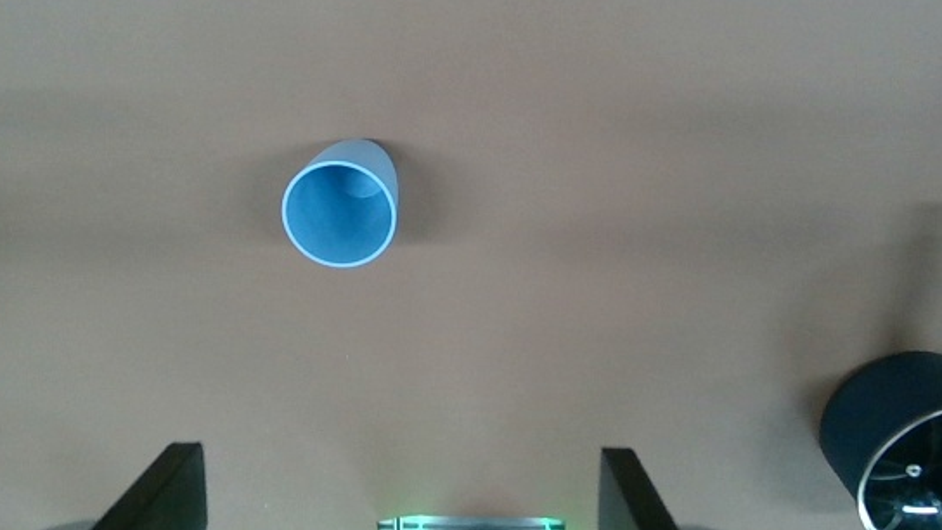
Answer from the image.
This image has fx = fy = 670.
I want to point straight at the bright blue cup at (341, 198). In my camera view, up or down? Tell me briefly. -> Should be up.
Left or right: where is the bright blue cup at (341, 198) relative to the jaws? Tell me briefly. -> From what I can see, left.
